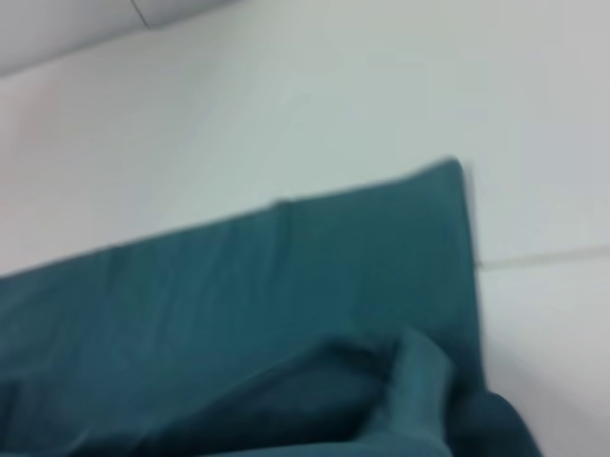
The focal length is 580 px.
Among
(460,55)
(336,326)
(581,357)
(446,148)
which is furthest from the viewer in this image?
(460,55)

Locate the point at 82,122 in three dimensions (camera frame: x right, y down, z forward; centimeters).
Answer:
(-33.7, -15.9, 86.0)

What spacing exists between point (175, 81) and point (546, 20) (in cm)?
49.5

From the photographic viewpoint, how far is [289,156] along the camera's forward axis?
592 millimetres

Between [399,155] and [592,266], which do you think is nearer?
[592,266]

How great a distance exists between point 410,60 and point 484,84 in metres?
0.106

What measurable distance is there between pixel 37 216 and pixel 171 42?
0.378 metres

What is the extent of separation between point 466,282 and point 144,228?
35.0cm

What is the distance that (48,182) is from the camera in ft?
2.525

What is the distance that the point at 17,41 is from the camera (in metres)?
1.068

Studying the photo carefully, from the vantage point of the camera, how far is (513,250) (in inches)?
16.06

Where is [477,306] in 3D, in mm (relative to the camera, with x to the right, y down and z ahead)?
(111, 51, 389)

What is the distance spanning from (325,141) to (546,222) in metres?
0.244

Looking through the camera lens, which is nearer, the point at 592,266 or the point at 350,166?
the point at 592,266

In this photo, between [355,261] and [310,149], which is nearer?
[355,261]

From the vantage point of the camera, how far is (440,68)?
1.940 feet

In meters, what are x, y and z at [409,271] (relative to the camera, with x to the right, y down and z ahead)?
(0.073, 0.031, 0.429)

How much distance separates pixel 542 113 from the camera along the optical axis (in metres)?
0.490

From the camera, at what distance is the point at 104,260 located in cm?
57.5

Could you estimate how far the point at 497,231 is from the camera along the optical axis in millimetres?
424

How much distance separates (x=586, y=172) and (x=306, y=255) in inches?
8.77

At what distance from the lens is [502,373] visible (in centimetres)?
35.1

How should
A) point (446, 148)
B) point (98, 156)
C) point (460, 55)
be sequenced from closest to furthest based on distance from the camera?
point (446, 148) → point (460, 55) → point (98, 156)
